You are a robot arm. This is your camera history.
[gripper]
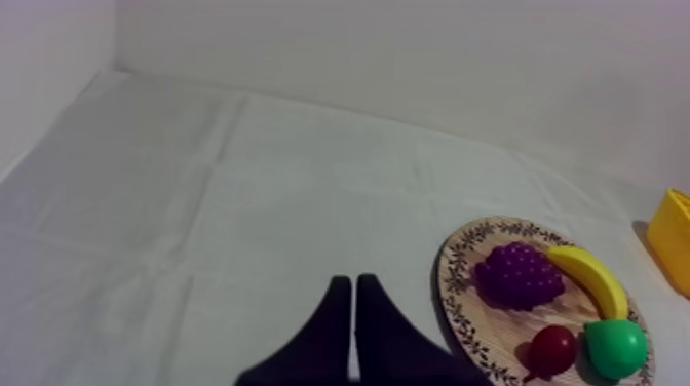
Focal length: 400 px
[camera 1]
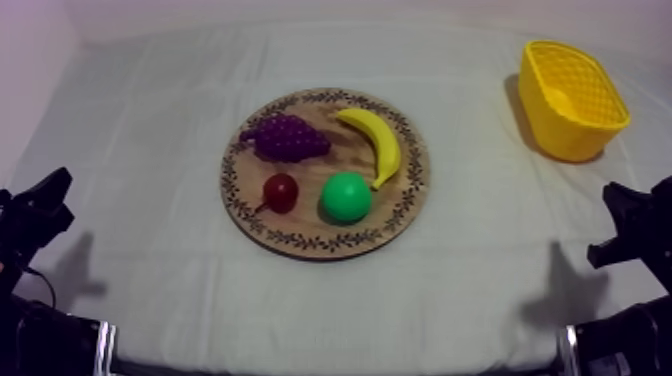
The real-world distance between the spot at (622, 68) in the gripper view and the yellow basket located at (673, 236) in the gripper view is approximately 36.3 centimetres.
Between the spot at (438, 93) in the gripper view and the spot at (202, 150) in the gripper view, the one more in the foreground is the spot at (202, 150) in the gripper view.
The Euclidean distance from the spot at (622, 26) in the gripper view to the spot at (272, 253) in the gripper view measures 78.8 centimetres.
